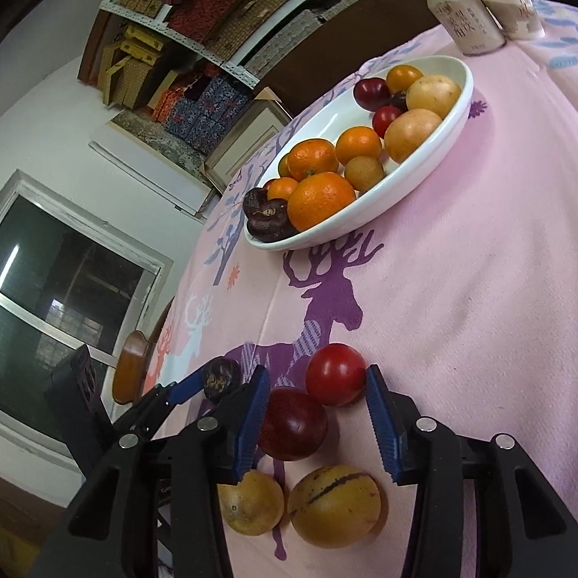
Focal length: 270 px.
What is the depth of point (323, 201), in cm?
15.6
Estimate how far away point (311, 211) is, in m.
0.161
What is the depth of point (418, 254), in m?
0.139
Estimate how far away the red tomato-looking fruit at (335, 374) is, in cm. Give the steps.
Real size ≈ 3.1 cm
Opposite edges: (328, 406), (343, 343)
Size in pixels = sqrt((343 - 328)^2 + (406 - 343)^2) = 65 px
Depth = focal length * real size / size in pixels = 270 * 3.1 / 65 = 12.9 cm
